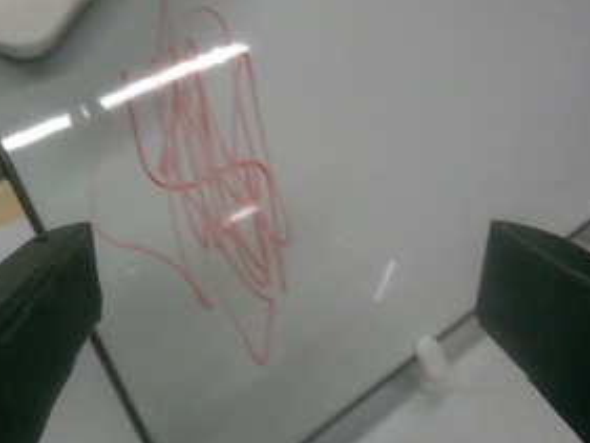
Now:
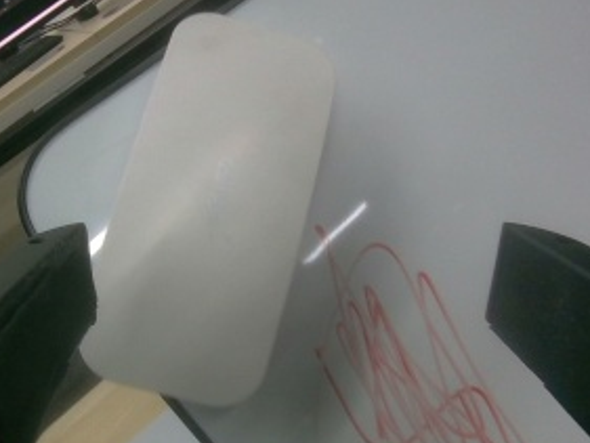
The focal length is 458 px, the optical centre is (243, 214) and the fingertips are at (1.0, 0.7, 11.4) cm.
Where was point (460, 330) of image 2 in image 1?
[264, 114]
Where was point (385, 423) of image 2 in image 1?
[169, 162]
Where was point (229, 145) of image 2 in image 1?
out of view
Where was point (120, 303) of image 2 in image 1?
out of view
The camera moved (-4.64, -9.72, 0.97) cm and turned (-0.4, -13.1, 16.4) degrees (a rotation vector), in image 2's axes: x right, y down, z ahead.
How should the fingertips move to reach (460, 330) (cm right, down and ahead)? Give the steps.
Match in image 1: (264, 114)
Lens distortion: small
Corrected for the turn = (264, 114) rotated by (0.4, 13.1, -16.4) degrees = (339, 90)
Parallax in y = 90 - 330 = -240 px
Pixels from centre = 90 - 214 = -124 px
Depth = (focal length * move down - pixels from centre * move ahead) / parallax = (458 * (-9.72) - (-124) * 0.97) / (-240) = (-4451.76 - (-120.28)) / (-240) = -4331.48 / (-240) = 18.0 cm
Right of the camera = (x - centre x) * depth / focal length = (460 - 243) * 18.0 / 458 = 8.5 cm
Down from the camera = (y - centre y) * depth / focal length = (330 - 214) * 18.0 / 458 = 4.6 cm
From the fingertips = (right, down, depth) - fingertips = (8.5, 4.6, 18.0) - (1.0, 0.7, 11.4) = (7.5, 3.9, 6.6) cm
Between the fingers? no
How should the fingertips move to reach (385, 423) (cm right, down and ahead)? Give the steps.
Match in image 1: (169, 162)
Lens distortion: small
Corrected for the turn = (169, 162) rotated by (0.4, 13.1, -16.4) degrees = (261, 167)
Parallax in y = 167 - 423 = -256 px
Pixels from centre = 167 - 214 = -47 px
Depth = (focal length * move down - pixels from centre * move ahead) / parallax = (458 * (-9.72) - (-47) * 0.97) / (-256) = (-4451.76 - (-45.59)) / (-256) = -4406.17 / (-256) = 17.2 cm
Right of the camera = (x - centre x) * depth / focal length = (385 - 243) * 17.2 / 458 = 5.3 cm
Down from the camera = (y - centre y) * depth / focal length = (423 - 214) * 17.2 / 458 = 7.8 cm
From the fingertips = (right, down, depth) - fingertips = (5.3, 7.8, 17.2) - (1.0, 0.7, 11.4) = (4.3, 7.1, 5.8) cm
Between the fingers? no
